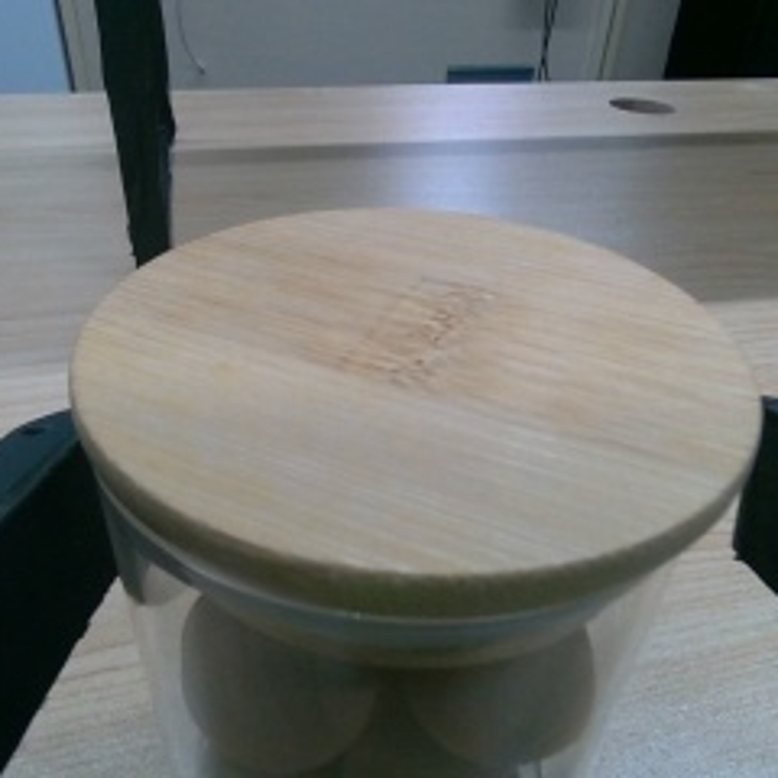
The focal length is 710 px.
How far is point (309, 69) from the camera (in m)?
1.520
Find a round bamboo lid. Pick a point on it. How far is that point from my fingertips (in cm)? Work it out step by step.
Where the fingertips would meet: pixel (416, 436), depth ≈ 11.4 cm
Round bamboo lid: pixel (416, 387), depth ≈ 7.3 cm
Ahead = object depth − fingertip depth = 7.3 − 11.4 = -4.1 cm
Right of the fingertips ≈ -0.3 cm
Down from the fingertips ≈ -0.8 cm
Straight-line distance = √(ahead² + right² + down²) = √((-4.1)² + (-0.3)² + (-0.8)²) = 4.2 cm
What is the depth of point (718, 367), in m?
0.076
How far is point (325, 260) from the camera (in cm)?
9.7
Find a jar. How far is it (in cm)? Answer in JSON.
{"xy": [400, 429], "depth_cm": 6.7}
